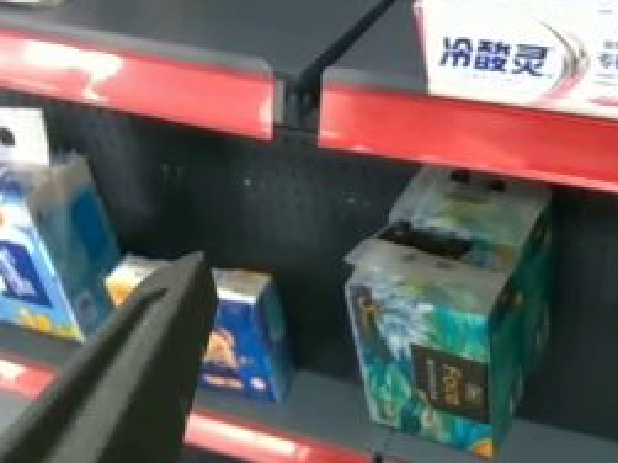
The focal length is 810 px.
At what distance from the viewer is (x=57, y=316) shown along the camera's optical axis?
0.94 meters

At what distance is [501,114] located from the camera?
49.2 centimetres

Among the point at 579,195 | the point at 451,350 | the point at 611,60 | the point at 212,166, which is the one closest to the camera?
the point at 611,60

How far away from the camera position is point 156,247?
1.09 metres

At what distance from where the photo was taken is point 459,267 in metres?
0.67

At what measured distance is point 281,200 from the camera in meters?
0.99

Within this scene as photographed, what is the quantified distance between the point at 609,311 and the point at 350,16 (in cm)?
46.2

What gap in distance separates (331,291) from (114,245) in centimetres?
24.4

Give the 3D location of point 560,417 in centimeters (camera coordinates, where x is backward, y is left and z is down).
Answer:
(-76.3, -24.7, 18.4)

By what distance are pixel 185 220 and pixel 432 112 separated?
607mm

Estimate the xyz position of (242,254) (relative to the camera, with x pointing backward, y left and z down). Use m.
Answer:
(-1.041, 0.079, 0.031)

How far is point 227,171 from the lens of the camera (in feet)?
3.31

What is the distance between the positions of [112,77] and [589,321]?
0.55 meters

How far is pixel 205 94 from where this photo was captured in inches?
22.67

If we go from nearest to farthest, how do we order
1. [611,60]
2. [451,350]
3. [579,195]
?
[611,60] < [451,350] < [579,195]

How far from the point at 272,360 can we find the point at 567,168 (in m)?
0.42

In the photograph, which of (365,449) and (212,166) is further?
(212,166)

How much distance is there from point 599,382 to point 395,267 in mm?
283

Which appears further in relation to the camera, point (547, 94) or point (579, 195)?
point (579, 195)

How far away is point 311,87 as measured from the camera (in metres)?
0.55

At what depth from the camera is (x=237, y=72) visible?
22.15 inches

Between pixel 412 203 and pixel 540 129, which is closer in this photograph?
pixel 540 129

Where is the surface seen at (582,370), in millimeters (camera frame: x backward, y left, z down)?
(-806, -283, 144)
